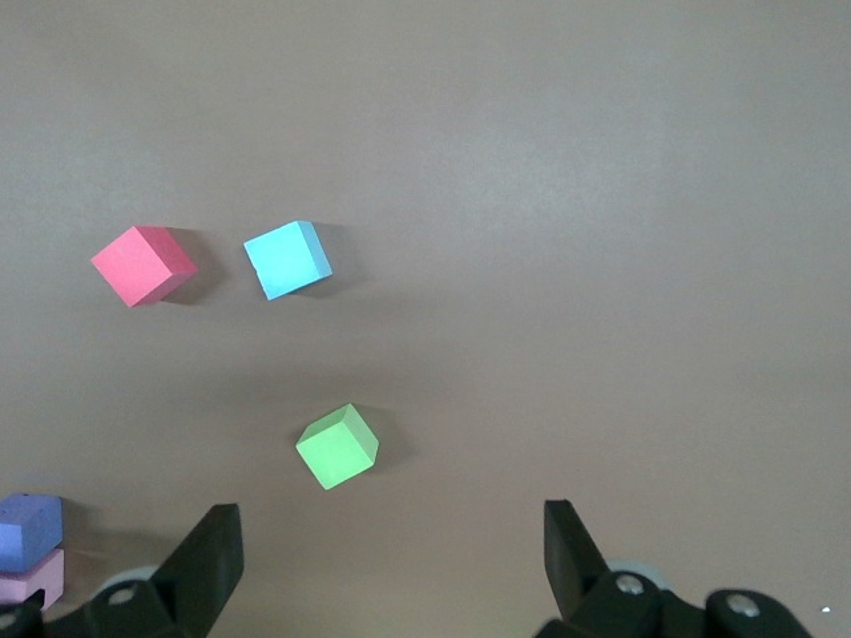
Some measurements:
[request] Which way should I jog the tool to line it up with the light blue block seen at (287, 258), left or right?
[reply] Left
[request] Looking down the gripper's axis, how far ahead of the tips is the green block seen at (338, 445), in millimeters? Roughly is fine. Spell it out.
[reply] Three hundred fifty-eight millimetres
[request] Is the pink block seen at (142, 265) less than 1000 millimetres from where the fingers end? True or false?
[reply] True
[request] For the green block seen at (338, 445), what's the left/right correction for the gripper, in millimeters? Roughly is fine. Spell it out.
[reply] Seventy-nine millimetres to the left
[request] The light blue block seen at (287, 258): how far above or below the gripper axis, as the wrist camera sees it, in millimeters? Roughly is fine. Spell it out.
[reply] Eighty-one millimetres up
